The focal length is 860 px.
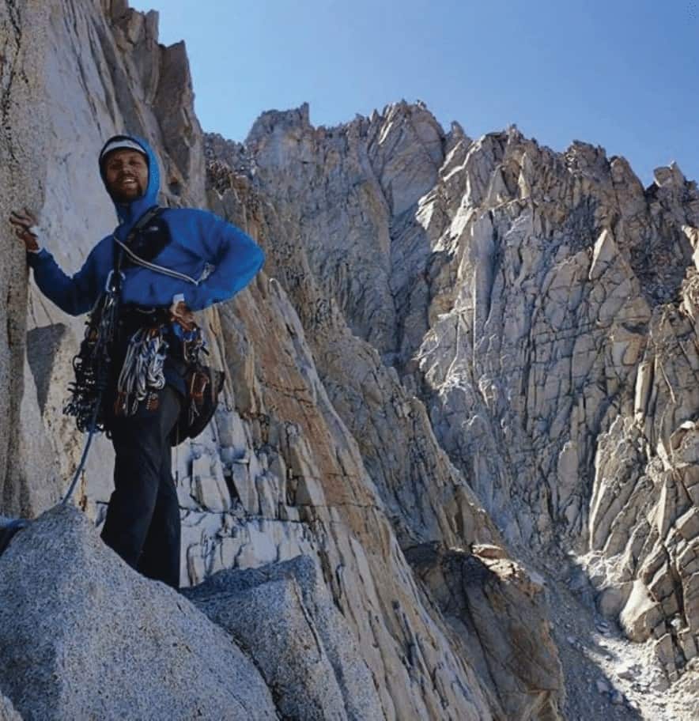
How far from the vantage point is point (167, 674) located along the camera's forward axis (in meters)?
2.83

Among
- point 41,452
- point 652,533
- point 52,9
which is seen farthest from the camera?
point 652,533

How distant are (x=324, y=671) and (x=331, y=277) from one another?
48.1m

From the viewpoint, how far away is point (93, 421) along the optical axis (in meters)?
3.67

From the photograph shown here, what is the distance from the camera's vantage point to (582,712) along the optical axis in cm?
2530

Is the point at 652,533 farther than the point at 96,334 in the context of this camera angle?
Yes

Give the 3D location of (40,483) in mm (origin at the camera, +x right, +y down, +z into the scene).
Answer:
(-1531, 610, 4289)

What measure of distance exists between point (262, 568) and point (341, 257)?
4926cm

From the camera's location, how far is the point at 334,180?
189ft

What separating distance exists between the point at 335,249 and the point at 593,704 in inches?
1313

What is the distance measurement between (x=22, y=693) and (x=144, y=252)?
2.13m

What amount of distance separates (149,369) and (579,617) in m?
29.9

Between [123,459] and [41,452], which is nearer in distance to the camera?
[123,459]

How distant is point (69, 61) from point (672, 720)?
79.8 feet

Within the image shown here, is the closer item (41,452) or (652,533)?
(41,452)

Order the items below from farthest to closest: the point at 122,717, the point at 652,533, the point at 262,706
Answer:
the point at 652,533, the point at 262,706, the point at 122,717

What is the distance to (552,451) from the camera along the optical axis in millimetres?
38250

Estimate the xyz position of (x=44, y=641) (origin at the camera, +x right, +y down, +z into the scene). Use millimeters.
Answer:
(-891, 822, 2529)

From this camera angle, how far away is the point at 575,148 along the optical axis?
54.4 metres

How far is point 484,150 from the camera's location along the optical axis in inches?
2115

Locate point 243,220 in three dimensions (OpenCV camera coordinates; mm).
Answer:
(-2880, -3801, 23422)

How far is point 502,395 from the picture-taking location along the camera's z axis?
4069cm

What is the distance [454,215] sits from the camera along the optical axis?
173 feet
